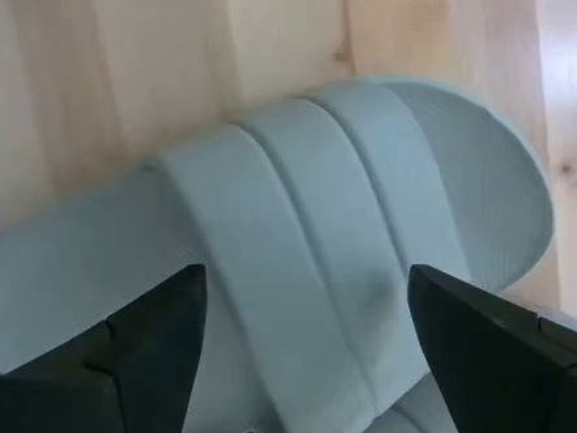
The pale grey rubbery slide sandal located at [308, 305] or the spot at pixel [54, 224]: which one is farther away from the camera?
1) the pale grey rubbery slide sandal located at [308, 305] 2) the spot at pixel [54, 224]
2)
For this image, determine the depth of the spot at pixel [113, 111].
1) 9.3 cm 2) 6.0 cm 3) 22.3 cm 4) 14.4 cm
4)
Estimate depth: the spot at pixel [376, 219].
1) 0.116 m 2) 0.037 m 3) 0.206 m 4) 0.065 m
1)
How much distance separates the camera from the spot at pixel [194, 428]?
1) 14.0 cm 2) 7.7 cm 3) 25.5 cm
1)
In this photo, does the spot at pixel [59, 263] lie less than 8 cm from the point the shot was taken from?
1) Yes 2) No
2)
